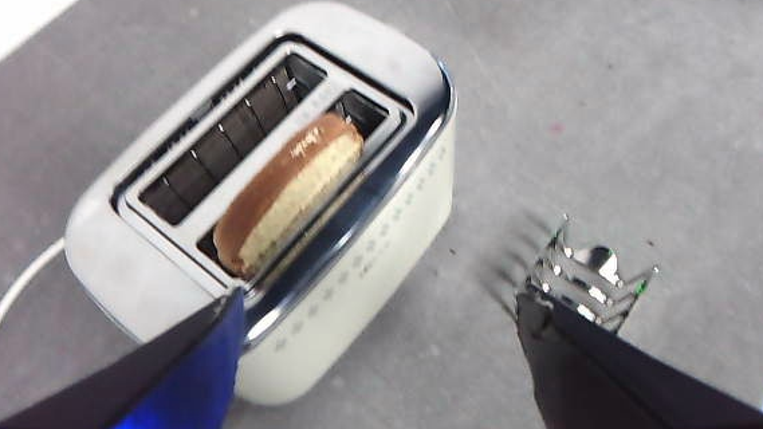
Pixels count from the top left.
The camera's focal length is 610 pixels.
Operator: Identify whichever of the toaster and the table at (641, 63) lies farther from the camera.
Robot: The table
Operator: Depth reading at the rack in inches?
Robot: Approximately 19.8 inches
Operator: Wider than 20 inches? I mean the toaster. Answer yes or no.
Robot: No
